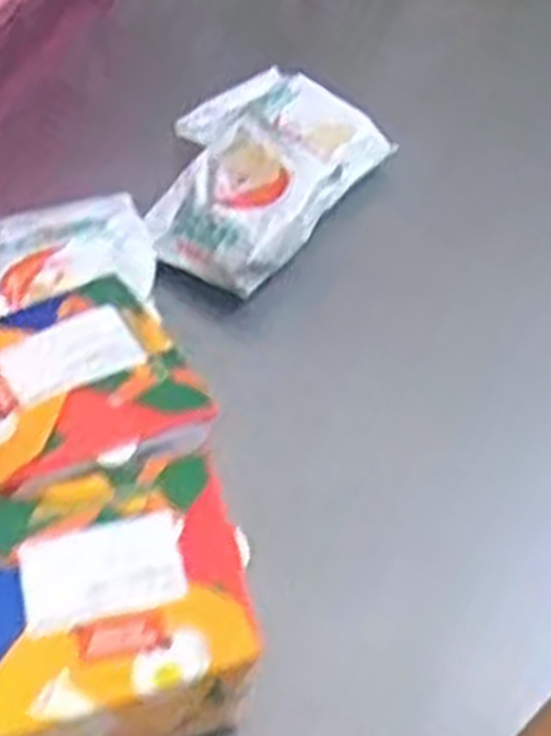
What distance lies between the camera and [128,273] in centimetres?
64.9

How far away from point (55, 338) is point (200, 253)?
140 millimetres

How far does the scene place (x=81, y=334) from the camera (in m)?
0.552

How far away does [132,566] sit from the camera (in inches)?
18.93

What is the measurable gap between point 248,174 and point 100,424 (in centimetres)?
21.2

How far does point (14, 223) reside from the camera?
66.7cm

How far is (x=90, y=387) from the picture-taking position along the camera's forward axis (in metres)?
0.541

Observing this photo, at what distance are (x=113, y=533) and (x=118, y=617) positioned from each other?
0.118ft

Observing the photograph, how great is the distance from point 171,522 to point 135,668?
59 millimetres

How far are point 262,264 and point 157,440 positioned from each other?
0.167m

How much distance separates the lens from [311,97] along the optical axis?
2.473 ft

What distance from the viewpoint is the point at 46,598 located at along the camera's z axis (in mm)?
478

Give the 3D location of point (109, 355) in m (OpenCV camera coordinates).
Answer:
(-0.075, -0.007, 0.547)

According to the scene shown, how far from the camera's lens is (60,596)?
478 mm

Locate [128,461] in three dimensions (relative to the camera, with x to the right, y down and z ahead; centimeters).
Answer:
(-6.2, 3.9, 52.6)

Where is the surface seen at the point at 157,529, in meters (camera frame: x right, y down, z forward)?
(-0.046, 0.063, 0.489)

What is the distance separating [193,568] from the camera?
18.98 inches

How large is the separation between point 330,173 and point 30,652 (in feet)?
1.086
